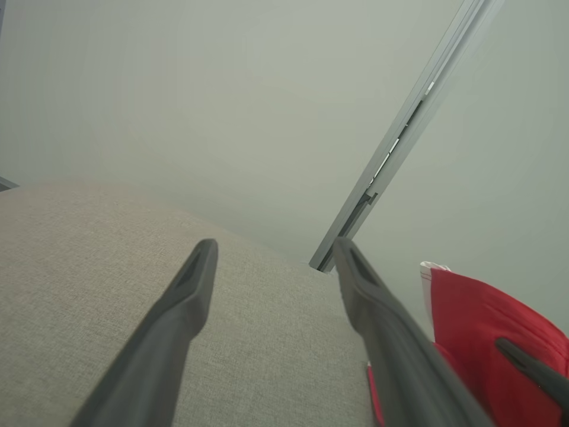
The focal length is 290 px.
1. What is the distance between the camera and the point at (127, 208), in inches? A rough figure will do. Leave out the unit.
16
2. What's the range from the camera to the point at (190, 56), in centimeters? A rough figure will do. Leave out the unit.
67
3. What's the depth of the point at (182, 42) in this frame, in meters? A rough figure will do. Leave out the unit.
0.67
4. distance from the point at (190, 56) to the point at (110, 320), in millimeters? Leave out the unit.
635
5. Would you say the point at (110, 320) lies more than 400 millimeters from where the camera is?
No
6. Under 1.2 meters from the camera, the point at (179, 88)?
Yes
